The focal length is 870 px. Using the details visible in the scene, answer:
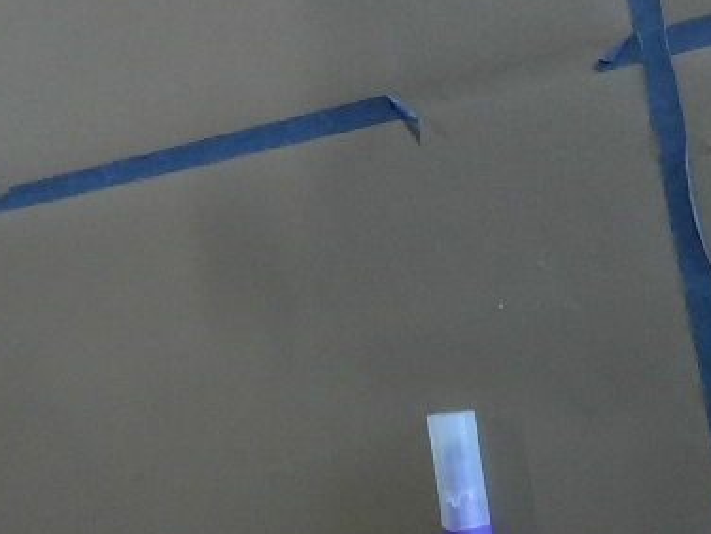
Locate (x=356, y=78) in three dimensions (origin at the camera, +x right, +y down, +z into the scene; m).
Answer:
(0.000, -0.068, 0.313)

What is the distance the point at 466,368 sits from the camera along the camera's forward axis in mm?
293

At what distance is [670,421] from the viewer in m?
0.27

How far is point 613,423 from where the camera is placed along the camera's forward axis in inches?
10.85

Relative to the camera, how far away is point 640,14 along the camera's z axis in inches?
11.04

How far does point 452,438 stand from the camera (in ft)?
0.93

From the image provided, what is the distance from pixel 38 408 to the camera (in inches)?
13.80

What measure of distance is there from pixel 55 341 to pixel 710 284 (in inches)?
9.57

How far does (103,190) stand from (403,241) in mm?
127

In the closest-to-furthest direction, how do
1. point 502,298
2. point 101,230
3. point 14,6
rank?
point 502,298 → point 101,230 → point 14,6

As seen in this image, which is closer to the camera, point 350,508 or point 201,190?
point 350,508

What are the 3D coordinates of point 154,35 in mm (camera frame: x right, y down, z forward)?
(-80, -92, 344)

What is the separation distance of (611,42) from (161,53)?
6.77 inches

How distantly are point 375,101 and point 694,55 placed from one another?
0.354 feet

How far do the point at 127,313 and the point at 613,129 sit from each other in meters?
0.19

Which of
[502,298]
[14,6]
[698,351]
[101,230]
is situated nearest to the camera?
[698,351]

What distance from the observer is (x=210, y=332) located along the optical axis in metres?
0.33

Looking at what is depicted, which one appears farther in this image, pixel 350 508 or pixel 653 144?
pixel 350 508

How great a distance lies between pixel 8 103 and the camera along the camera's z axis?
36.7 cm

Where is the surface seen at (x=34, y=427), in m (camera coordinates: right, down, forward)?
(-0.126, 0.063, 0.351)

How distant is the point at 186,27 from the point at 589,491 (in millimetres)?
224

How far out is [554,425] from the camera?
0.28m
